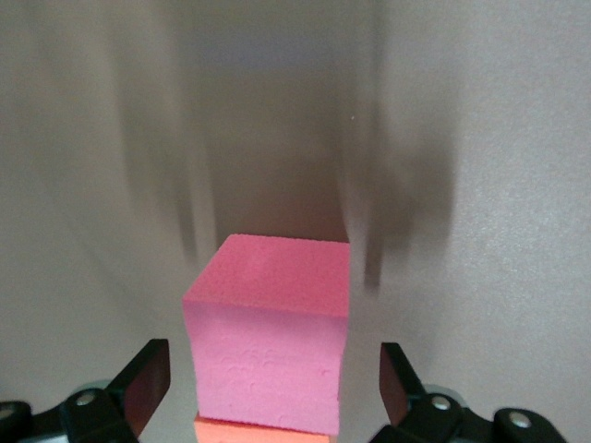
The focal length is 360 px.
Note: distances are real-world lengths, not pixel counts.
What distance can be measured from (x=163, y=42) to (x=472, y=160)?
0.14 metres

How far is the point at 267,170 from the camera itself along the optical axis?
170mm

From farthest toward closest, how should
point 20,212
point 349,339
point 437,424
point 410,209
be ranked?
point 20,212 > point 349,339 > point 410,209 > point 437,424

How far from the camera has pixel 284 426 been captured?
0.470 ft

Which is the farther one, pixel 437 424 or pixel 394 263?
pixel 394 263

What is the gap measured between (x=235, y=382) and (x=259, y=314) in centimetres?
3.4

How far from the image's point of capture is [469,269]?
0.517 feet

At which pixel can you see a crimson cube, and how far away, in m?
[269, 327], 0.126 m

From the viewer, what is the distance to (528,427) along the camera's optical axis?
9.2 cm

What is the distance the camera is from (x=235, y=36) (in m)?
0.15

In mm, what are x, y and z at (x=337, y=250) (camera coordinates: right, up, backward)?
(18, -11, -164)

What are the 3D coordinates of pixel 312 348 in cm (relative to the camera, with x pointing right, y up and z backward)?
(0.5, -4.4, -12.7)

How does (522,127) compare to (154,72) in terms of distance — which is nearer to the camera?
(522,127)

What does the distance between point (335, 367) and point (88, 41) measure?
0.19m

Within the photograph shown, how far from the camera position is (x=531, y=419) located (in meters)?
0.10

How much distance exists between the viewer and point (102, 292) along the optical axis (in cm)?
23.8

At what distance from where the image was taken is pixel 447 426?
9.4 centimetres

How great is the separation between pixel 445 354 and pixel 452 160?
0.320 ft
